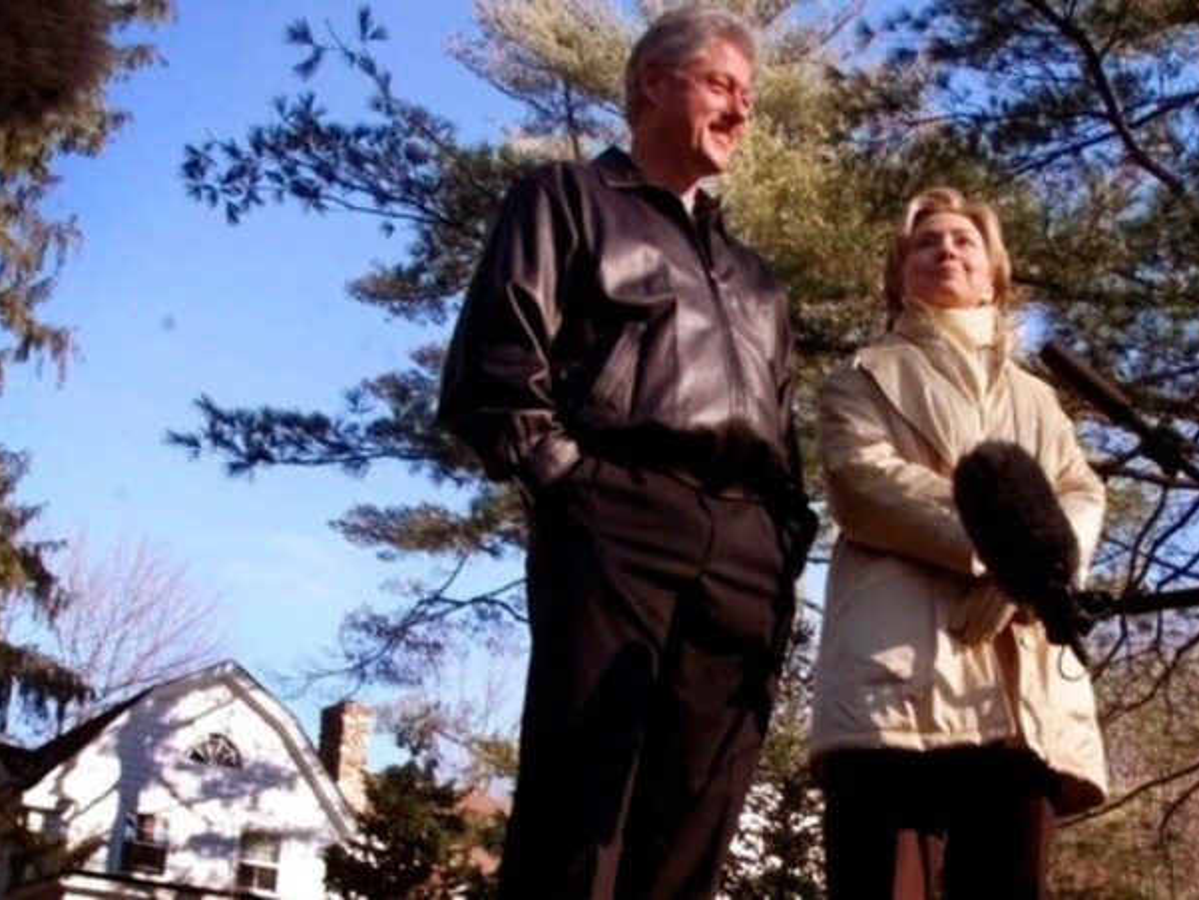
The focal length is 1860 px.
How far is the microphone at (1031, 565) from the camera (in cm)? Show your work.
Edge pixels: (976, 444), (1089, 662)
Real size across the view ≈ 29.9 cm
Size in pixels = √((1089 − 976)² + (662 − 444)²) = 246 px
Depth = focal length × real size / size in pixels = 1860 × 29.9 / 246 = 226.1 cm
